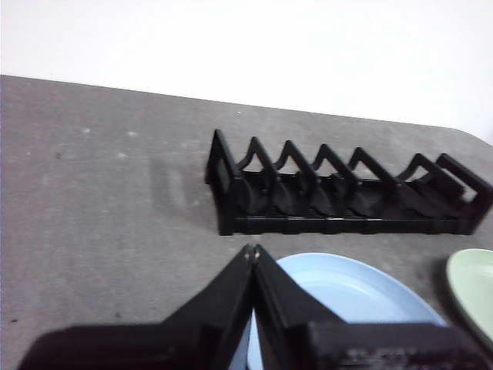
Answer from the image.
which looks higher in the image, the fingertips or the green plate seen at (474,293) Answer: The fingertips
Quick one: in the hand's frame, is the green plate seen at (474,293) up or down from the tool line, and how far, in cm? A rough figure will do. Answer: Down: 19 cm
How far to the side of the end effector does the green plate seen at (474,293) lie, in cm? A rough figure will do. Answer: Right: 26 cm
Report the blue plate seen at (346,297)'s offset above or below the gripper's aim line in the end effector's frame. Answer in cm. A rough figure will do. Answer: Down: 16 cm
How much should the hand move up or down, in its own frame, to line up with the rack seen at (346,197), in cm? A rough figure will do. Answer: Down: 10 cm
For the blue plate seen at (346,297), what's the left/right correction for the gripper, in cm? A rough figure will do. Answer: Right: 10 cm
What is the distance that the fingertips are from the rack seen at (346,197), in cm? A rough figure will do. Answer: Roughly 33 cm
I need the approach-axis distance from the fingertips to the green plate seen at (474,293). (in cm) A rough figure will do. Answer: Roughly 23 cm
